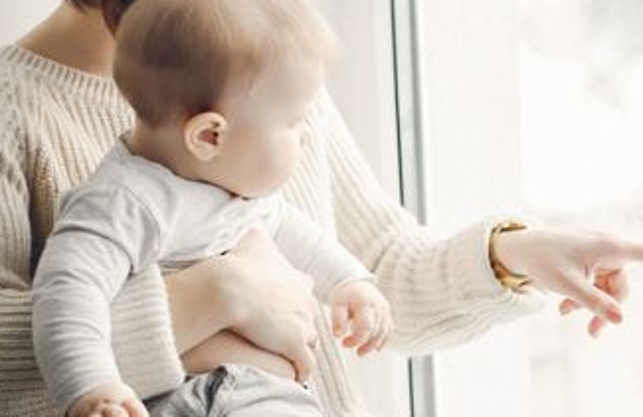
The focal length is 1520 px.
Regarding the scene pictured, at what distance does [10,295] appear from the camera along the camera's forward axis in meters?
1.18

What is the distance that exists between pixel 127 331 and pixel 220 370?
97mm

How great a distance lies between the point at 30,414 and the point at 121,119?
310 millimetres

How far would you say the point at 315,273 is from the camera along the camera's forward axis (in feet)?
4.33

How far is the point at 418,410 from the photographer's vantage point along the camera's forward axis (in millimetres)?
1734

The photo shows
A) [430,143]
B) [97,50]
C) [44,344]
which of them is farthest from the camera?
[430,143]

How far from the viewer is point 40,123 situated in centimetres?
131

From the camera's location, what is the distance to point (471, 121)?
1.70m

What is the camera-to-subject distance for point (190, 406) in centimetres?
118

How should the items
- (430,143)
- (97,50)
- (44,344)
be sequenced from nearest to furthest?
(44,344) < (97,50) < (430,143)

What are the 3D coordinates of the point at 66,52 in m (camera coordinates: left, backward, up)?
(0.23, -1.38, 0.14)

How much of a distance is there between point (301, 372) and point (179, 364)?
122mm

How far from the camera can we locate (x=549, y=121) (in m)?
1.62

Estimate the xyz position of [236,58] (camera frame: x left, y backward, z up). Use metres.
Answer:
(0.06, -1.14, 0.11)

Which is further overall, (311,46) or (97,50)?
(97,50)

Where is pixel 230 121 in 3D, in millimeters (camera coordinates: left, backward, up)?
(69, -1159, 66)

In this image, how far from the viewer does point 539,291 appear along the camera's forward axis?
137 cm

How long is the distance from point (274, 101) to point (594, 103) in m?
0.50

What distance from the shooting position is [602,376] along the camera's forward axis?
1589mm

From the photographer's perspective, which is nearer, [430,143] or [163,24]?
[163,24]

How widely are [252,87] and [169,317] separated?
18 cm

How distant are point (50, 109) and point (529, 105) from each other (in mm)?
556

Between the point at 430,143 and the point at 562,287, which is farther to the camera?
the point at 430,143
